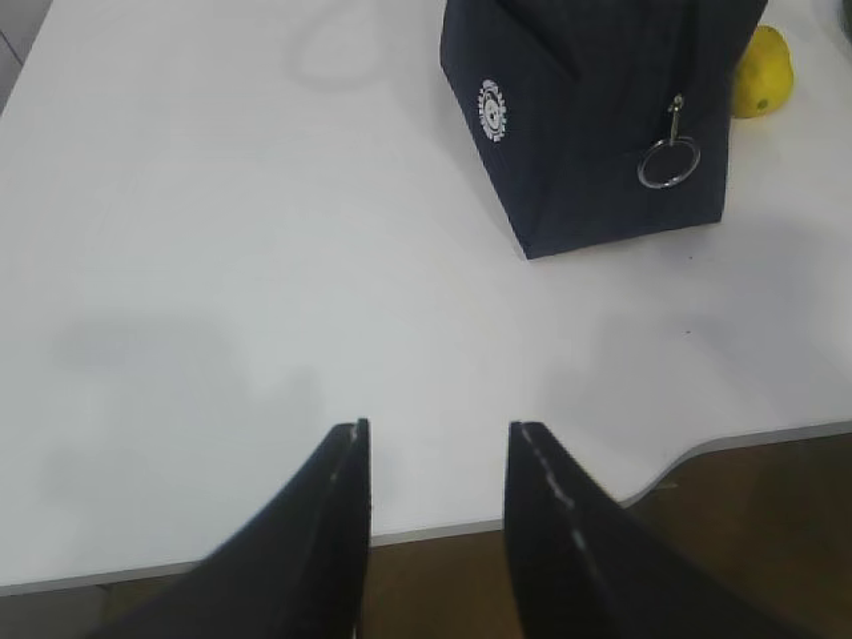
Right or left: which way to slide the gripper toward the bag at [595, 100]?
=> Right
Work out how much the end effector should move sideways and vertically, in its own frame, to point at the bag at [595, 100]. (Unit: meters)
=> Right: 0.072 m and up: 0.050 m
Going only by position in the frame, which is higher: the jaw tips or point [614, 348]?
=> Point [614, 348]
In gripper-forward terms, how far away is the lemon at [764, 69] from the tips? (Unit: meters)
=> 0.333 m
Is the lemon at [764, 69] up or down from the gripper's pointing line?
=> Up
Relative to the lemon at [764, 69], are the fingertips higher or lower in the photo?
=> Lower
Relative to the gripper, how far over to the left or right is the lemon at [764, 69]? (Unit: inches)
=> Right: 8.1 in
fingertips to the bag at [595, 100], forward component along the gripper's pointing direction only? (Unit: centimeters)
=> 20.5 cm
